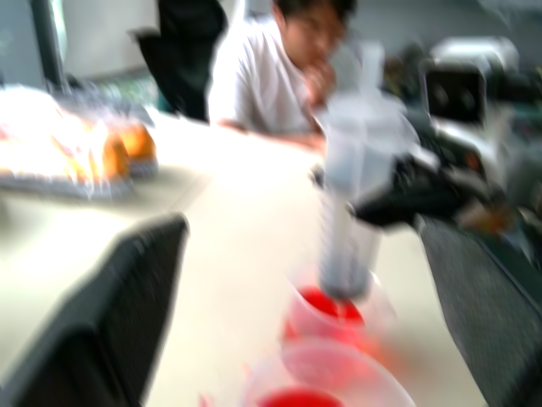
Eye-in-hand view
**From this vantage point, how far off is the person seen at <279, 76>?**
approx. 35.4 inches

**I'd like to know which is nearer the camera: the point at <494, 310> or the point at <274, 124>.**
the point at <494, 310>

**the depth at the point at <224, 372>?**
approx. 10.6 inches

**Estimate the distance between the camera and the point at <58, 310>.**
approx. 2.4 inches

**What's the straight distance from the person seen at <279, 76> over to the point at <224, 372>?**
approx. 31.4 inches

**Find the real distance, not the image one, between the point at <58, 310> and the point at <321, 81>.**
approx. 35.2 inches

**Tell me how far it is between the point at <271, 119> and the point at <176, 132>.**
approx. 13.9 inches

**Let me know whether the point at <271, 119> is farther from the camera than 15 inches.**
yep

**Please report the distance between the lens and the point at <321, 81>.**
approx. 34.1 inches

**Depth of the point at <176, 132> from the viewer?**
approx. 26.5 inches

